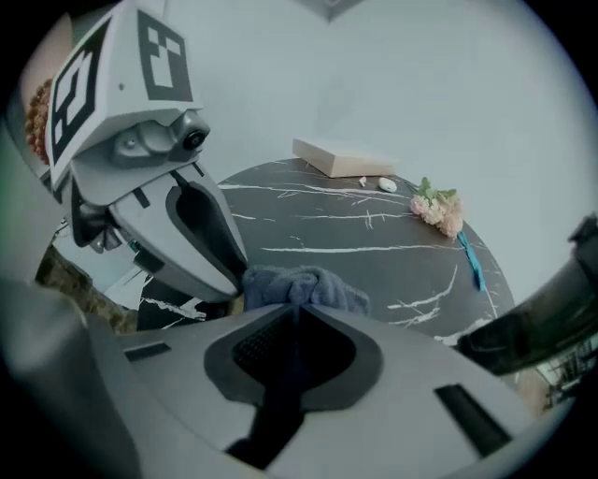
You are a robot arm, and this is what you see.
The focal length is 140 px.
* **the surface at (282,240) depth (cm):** 18.1
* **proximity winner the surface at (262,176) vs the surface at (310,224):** surface at (310,224)
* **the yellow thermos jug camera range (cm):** not in this picture
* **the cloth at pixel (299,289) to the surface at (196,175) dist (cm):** 13.3
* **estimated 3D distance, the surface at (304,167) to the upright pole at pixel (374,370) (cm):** not found
